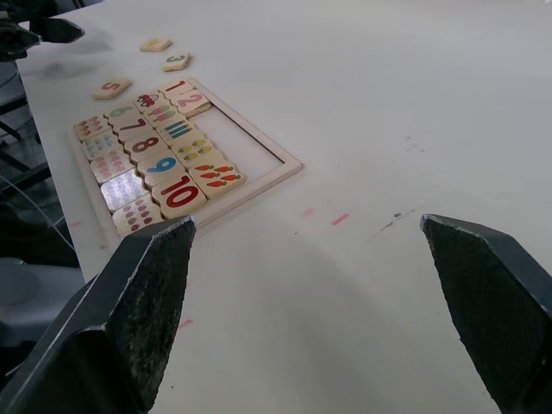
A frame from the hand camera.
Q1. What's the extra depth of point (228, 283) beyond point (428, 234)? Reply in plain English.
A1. Approximately 7.3 cm.

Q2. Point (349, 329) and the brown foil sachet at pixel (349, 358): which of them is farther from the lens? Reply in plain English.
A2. I can't find the brown foil sachet in this picture.

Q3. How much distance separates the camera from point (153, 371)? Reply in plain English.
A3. The camera is 6.8 cm from point (153, 371).

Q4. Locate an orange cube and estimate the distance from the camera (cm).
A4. This photo doesn't show any orange cube.

